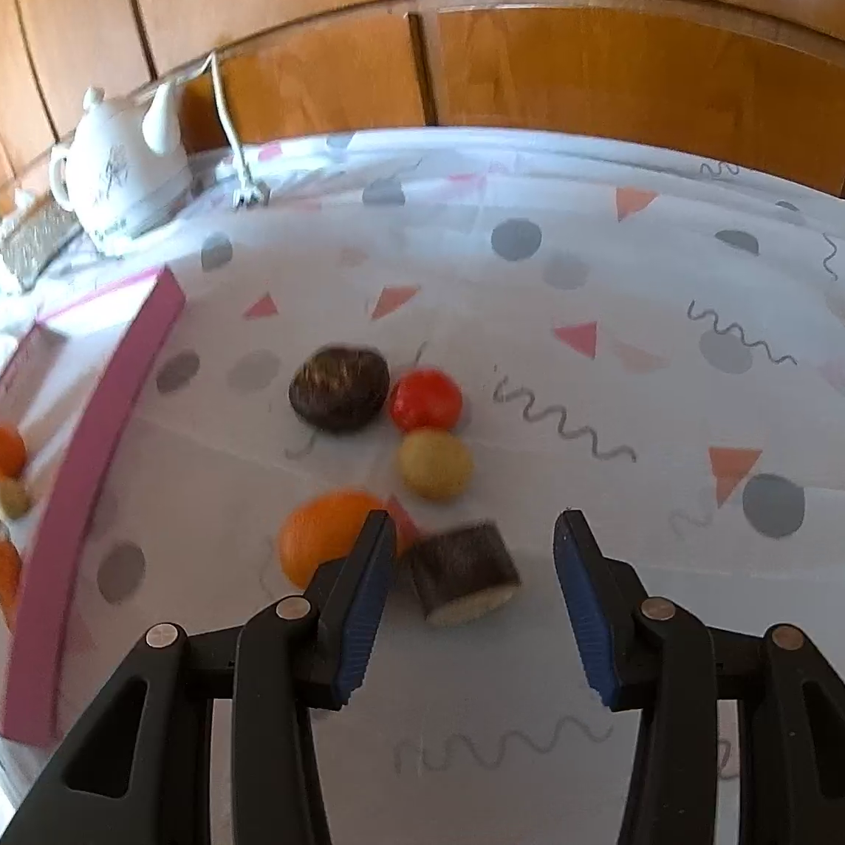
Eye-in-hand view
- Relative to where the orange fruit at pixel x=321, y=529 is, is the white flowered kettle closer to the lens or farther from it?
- farther
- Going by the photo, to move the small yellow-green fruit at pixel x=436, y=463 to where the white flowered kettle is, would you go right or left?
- left
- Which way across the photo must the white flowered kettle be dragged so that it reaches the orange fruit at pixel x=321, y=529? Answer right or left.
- right
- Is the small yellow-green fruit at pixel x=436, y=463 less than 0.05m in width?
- yes
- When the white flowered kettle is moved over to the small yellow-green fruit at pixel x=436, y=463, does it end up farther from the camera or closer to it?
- closer
